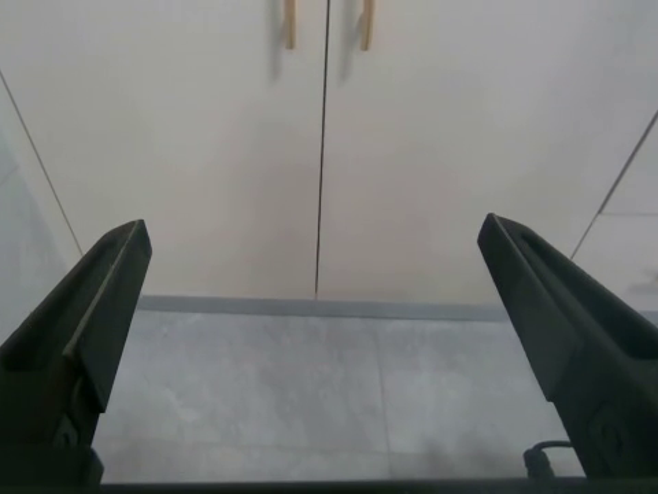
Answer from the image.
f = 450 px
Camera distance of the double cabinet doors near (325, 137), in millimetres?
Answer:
Approximately 611mm
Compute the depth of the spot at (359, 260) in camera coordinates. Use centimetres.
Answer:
Approximately 79cm
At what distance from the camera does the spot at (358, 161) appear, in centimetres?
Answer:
Approximately 64cm
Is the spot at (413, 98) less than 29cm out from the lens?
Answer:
No
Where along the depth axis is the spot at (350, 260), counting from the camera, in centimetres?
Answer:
Approximately 79cm
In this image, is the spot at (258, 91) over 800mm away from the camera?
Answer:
No
